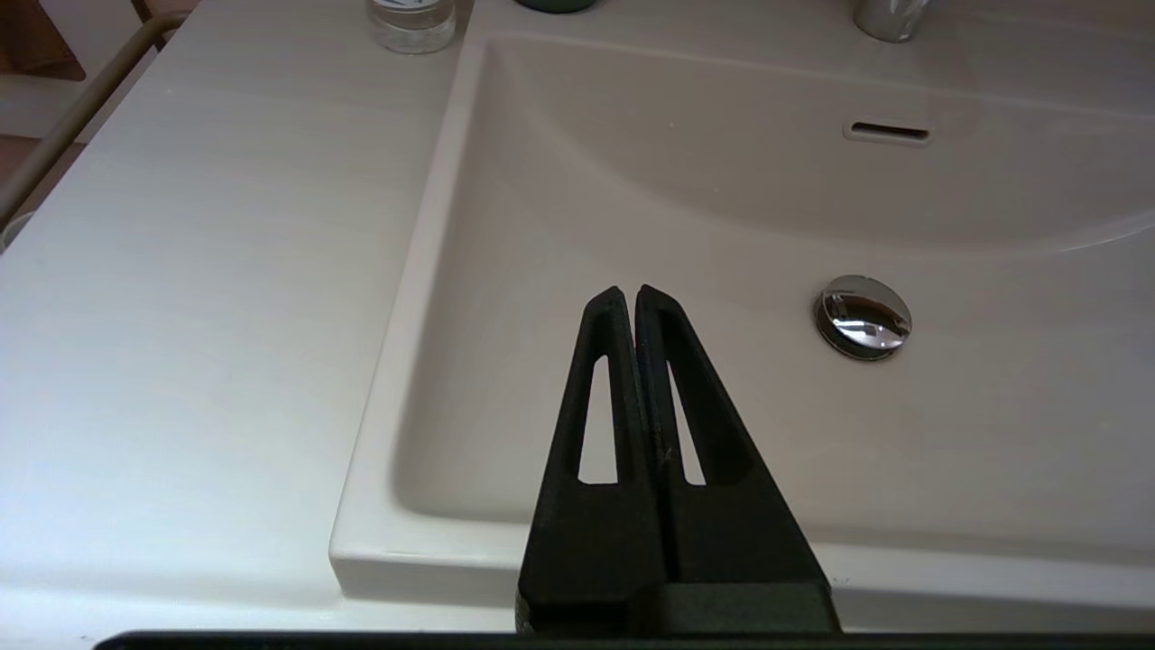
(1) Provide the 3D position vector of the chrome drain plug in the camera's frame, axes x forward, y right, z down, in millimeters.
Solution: 436, 211, -19
